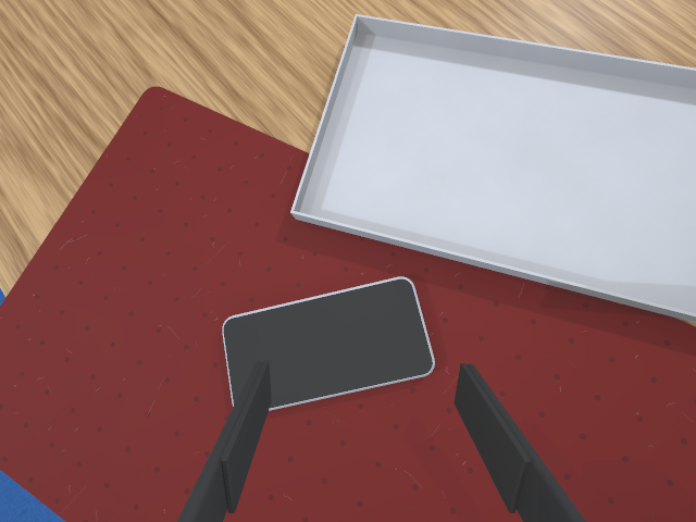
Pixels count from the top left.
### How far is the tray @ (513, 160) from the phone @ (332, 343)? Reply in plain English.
Between the tray @ (513, 160) and the phone @ (332, 343), the distance is 20.9 centimetres.

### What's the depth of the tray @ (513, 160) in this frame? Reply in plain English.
In camera coordinates, the tray @ (513, 160) has a depth of 22.0 centimetres.

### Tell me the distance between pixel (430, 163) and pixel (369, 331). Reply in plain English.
Going straight from pixel (430, 163) to pixel (369, 331) covers 14.7 centimetres.

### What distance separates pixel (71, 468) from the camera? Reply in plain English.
Measured from the camera, pixel (71, 468) is 21.0 centimetres away.

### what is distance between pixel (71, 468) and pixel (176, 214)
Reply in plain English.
The actual distance between pixel (71, 468) and pixel (176, 214) is close to 21.6 centimetres.

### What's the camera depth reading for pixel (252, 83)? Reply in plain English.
The distance from the camera to pixel (252, 83) is 25.6 centimetres.

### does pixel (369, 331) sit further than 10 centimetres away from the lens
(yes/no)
Yes

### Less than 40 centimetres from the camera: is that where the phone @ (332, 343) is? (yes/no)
Yes

